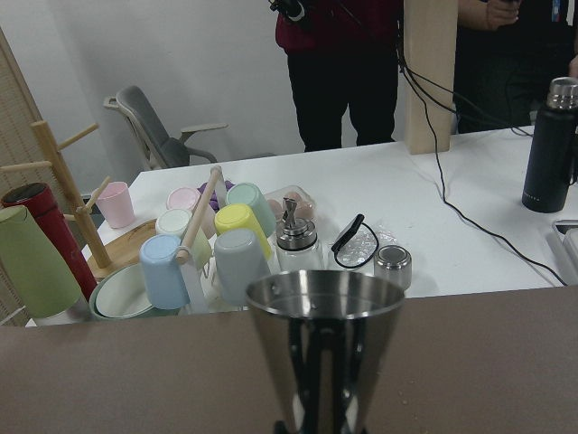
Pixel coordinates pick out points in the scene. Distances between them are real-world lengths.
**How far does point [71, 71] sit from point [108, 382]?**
about 2.14 m

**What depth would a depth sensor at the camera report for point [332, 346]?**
about 0.15 m

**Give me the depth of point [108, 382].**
about 0.44 m

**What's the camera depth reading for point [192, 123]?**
about 2.29 m

